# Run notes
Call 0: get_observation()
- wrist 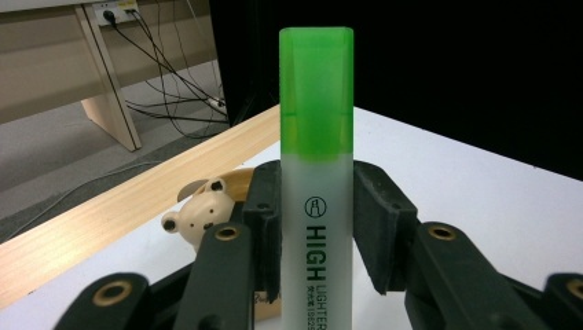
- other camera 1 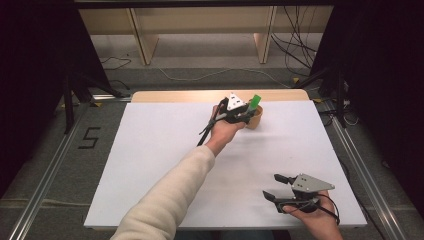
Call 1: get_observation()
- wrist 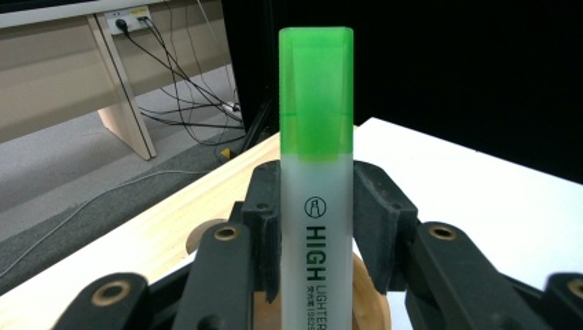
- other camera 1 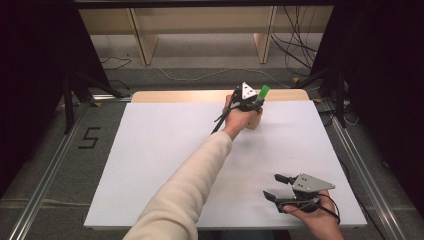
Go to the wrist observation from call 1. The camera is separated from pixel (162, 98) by 227.5 centimeters.
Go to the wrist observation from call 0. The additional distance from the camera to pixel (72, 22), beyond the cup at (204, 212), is 114.5 centimeters.
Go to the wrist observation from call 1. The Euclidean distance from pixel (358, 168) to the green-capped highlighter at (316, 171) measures 1.5 centimeters.
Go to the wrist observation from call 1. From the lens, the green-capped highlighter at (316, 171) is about 8.9 centimeters away.
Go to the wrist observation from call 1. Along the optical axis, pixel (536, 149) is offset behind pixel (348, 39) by 61.0 centimeters.
